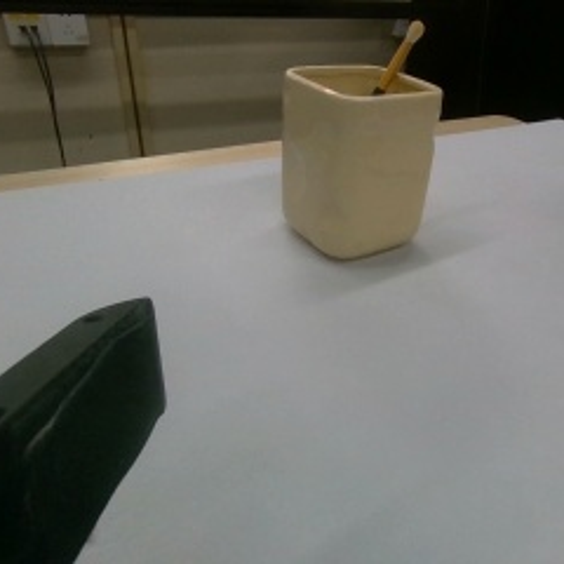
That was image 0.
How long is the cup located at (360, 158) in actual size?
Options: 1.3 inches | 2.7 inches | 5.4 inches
5.4 inches
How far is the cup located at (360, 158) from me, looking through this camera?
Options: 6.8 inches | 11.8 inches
11.8 inches
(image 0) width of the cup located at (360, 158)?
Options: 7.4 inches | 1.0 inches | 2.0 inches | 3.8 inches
3.8 inches
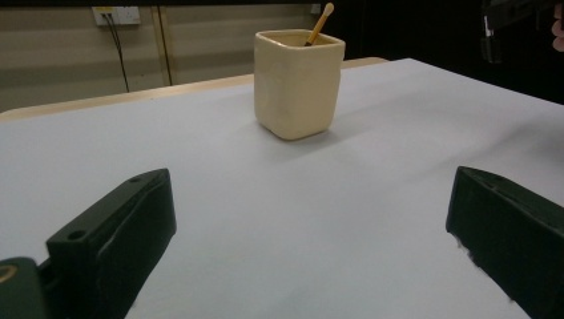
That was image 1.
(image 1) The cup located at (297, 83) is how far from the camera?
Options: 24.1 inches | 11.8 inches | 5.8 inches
11.8 inches
